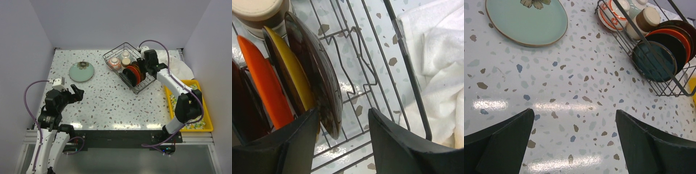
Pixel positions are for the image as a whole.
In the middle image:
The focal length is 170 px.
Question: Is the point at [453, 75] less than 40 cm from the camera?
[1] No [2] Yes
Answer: 2

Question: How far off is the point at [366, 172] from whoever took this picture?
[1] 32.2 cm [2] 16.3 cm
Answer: 1

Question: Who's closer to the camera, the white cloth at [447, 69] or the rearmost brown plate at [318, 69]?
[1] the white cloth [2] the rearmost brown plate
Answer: 2

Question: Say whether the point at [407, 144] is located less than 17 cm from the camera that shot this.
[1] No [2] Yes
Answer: 2

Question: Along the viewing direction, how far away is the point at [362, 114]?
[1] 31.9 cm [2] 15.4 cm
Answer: 1

